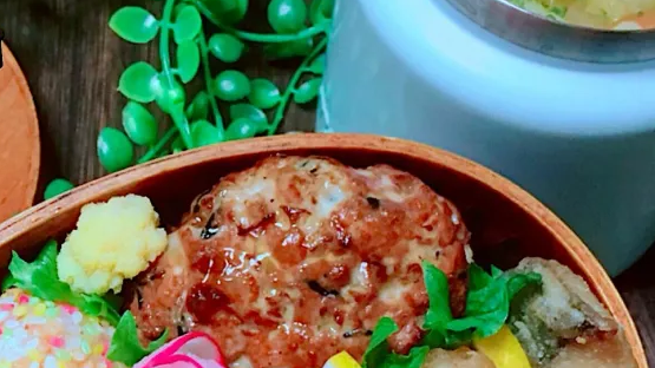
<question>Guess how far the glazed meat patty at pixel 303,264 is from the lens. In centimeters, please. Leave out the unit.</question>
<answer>34.7</answer>
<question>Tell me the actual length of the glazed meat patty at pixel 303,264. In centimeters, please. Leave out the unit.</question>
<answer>6.6</answer>
